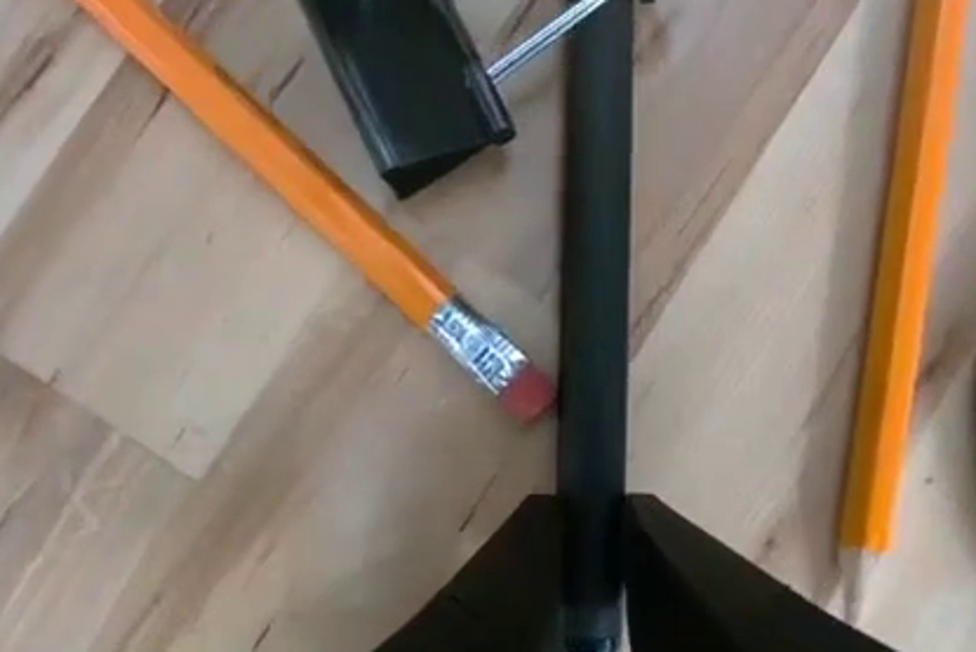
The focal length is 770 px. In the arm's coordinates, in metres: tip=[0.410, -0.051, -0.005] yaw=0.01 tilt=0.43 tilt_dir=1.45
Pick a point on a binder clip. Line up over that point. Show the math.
Binder clip: pixel (389, 74)
Where the gripper would land: (600, 522)
Offset right in the picture ≈ -0.030 m
Offset up in the picture ≈ 0.061 m
Picture right, in the arm's axes = (cos(yaw), sin(yaw)) = (cos(0.01), sin(0.01)) = (1.000, 0.010)
Picture up, in the arm's axes = (-sin(yaw), cos(yaw)) = (-0.010, 1.000)
Move = offset right × picture right + offset up × picture up = -0.030 × (1.000, 0.010) + 0.061 × (-0.010, 1.000) = (-0.031, 0.061) m
Target = tip + move = (0.410, -0.051) + (-0.031, 0.061) = (0.379, 0.010) m
Length of the move = √((-0.031)² + 0.061²) = 0.068 m
Already lined up (within 0.02 m)? 0.068 ≥ 0.02, so no
